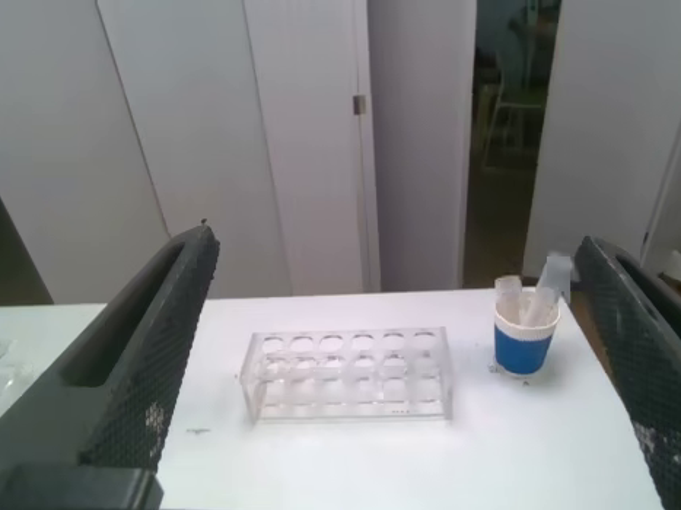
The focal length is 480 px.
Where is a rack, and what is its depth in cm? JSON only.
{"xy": [349, 375], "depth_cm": 53.7}
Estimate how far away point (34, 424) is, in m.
0.069
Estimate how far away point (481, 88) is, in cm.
281.6
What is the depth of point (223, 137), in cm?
142.3
